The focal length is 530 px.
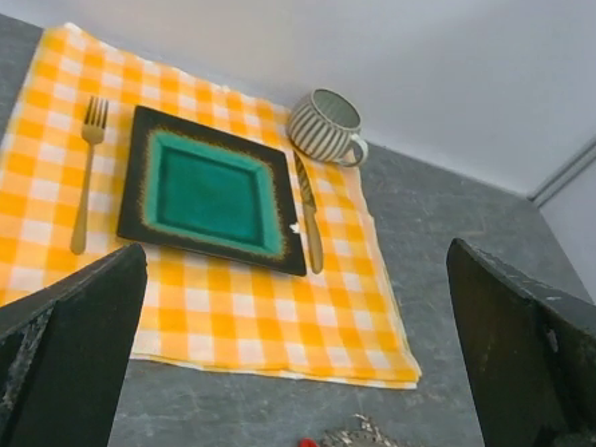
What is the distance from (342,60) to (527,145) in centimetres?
43.6

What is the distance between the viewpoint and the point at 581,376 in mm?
80

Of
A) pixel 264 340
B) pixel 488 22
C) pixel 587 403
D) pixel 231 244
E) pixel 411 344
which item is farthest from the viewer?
pixel 488 22

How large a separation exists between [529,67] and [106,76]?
0.670 meters

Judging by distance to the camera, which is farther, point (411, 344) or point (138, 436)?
point (411, 344)

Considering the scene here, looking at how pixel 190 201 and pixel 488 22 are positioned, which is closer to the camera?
pixel 190 201

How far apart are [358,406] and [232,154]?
13.06 inches

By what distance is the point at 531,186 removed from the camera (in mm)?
1088

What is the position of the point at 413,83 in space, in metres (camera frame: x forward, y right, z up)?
(0.854, 0.191, 0.232)

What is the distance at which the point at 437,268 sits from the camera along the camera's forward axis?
0.755m

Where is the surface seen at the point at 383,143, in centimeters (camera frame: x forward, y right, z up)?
(92.0, 15.1, 14.1)

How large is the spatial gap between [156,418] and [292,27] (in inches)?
21.79

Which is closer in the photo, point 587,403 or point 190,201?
point 587,403

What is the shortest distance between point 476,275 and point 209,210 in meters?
0.482

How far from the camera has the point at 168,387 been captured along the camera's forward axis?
45.3 cm

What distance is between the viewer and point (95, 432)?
11.6 cm

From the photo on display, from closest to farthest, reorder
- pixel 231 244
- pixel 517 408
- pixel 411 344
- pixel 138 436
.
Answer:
1. pixel 517 408
2. pixel 138 436
3. pixel 231 244
4. pixel 411 344

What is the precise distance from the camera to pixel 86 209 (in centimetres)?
52.0

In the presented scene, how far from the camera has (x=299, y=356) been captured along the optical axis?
531 millimetres

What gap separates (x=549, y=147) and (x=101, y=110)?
2.721 ft

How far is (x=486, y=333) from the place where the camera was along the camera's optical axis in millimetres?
121

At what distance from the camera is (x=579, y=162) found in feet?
3.398

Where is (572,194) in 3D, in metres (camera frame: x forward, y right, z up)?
(1.053, 0.557, 0.059)
